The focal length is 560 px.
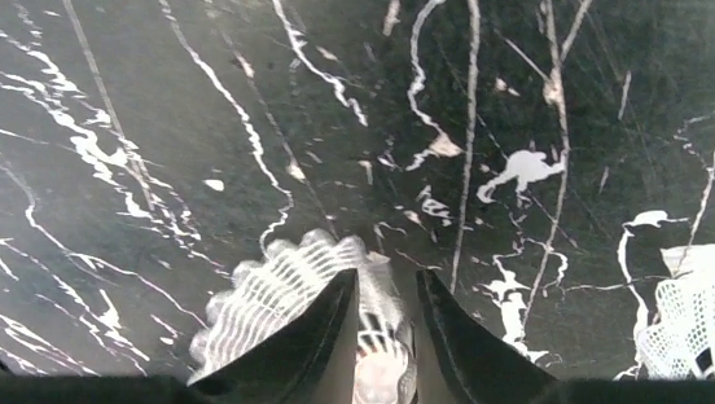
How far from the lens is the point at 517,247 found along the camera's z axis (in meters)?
0.14

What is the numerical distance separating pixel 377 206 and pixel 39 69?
8.8 cm

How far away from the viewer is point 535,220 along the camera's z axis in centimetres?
12.9

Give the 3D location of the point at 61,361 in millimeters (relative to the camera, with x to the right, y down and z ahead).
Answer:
(-165, 89, 320)

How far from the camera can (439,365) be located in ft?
0.27

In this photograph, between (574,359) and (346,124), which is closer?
(346,124)

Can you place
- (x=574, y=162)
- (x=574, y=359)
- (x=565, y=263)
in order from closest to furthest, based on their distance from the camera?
(x=574, y=162)
(x=565, y=263)
(x=574, y=359)

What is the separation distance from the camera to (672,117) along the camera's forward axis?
9.9 centimetres

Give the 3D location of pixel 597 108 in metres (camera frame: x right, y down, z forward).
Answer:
(0.045, -0.018, 0.102)

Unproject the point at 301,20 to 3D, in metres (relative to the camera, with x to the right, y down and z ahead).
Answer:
(-0.010, -0.034, 0.107)

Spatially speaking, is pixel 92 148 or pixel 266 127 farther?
pixel 92 148

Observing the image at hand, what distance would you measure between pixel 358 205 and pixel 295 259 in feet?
0.11

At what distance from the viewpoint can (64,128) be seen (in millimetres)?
154

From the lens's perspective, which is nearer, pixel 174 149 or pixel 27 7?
pixel 27 7

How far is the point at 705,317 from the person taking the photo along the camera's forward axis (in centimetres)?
13.4

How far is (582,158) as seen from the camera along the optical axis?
0.367 ft

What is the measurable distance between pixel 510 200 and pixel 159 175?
9.5 centimetres

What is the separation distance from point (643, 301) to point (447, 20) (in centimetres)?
9.2

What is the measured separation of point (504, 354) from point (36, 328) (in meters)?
0.27

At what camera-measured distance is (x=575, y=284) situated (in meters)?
0.14

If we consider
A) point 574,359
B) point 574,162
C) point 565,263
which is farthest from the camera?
point 574,359

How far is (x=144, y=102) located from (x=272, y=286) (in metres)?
0.07

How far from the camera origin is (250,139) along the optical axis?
0.447 ft
